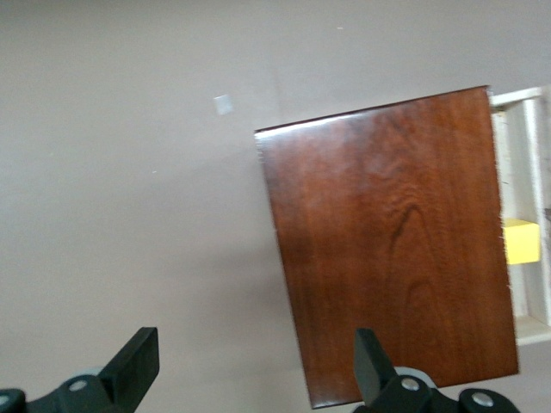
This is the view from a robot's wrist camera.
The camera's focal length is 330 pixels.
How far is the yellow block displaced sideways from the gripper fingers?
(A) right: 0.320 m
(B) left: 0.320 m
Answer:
(A) right: 0.320 m
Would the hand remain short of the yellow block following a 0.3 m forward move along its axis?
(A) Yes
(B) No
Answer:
(B) No
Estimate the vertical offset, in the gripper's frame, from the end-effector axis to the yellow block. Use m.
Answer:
up: 0.009 m
